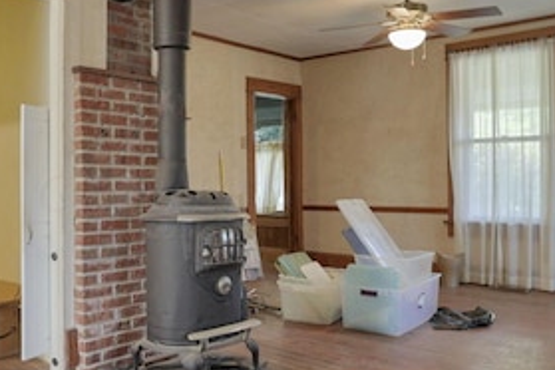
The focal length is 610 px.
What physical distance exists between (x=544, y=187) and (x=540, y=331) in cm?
202

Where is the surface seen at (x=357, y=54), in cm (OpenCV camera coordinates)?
(93, -163, 797)

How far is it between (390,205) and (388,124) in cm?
99

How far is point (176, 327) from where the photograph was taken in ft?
9.96

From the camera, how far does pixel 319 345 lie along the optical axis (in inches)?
174

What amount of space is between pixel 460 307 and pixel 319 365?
7.82 feet

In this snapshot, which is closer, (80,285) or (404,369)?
(80,285)

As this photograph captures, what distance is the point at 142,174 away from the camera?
372cm

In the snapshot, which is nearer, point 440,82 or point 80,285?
point 80,285

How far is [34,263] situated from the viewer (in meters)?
3.23

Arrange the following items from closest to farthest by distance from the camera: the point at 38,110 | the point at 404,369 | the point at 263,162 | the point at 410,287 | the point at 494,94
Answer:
the point at 38,110
the point at 404,369
the point at 410,287
the point at 494,94
the point at 263,162

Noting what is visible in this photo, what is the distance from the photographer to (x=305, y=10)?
6033 mm

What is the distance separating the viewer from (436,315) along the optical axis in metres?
5.38

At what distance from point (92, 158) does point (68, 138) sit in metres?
0.18

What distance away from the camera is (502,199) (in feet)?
22.5

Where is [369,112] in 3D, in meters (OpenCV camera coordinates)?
(1.07, -0.89, 7.89)

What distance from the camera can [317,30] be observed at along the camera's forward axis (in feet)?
22.3

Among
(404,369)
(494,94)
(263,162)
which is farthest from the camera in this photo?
(263,162)

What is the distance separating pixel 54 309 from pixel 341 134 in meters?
5.40

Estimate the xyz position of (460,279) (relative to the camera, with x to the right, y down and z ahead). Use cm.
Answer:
(191, 103, 706)

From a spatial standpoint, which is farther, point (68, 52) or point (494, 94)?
point (494, 94)

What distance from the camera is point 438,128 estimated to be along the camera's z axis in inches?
292

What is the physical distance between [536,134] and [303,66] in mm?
2987
